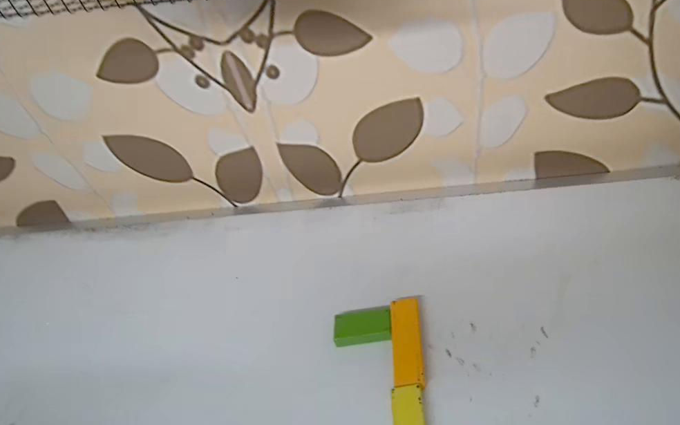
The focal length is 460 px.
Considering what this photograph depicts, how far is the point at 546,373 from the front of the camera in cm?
42.6

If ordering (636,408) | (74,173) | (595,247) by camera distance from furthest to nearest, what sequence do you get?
1. (74,173)
2. (595,247)
3. (636,408)

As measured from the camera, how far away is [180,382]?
20.37 inches

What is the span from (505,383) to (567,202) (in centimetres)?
24.9

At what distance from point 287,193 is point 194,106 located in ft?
0.531

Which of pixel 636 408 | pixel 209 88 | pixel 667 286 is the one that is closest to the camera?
pixel 636 408

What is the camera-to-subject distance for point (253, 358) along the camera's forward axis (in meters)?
0.516

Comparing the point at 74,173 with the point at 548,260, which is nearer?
the point at 548,260

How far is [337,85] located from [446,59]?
0.429 feet

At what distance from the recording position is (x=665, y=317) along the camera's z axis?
1.418ft

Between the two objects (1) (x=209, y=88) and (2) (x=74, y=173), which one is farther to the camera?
(2) (x=74, y=173)

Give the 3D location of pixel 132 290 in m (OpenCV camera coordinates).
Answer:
(-0.265, 0.095, 0.633)

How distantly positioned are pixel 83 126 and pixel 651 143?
731 mm

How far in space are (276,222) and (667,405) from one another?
49.0 cm

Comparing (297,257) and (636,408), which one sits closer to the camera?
(636,408)

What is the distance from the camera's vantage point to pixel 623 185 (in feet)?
1.838

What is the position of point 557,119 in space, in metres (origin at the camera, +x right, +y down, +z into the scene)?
(0.269, -0.107, 0.551)

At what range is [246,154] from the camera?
64.2 cm

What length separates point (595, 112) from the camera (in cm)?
53.9

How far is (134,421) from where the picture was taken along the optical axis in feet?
1.640

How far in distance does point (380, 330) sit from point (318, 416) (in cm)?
9.9

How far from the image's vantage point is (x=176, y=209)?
0.724 m

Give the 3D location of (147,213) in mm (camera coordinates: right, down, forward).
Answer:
(-286, 1, 737)
